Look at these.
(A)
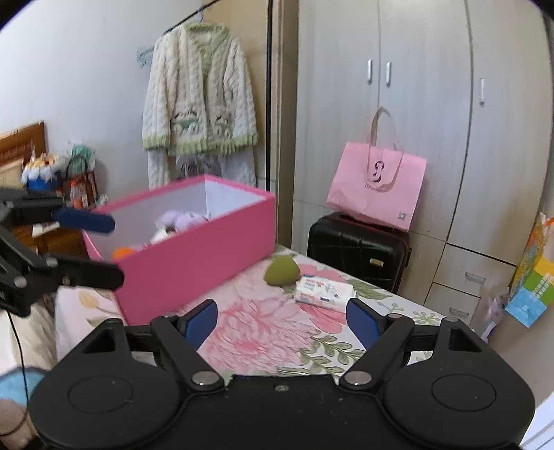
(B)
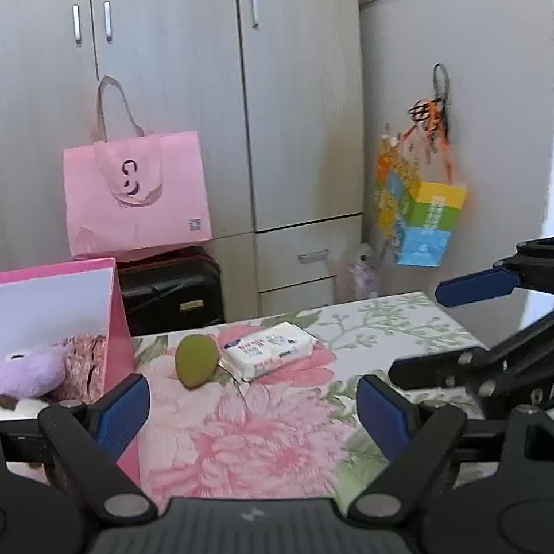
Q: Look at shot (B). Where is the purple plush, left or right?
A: Left
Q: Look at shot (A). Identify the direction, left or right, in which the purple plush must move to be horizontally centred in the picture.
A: Right
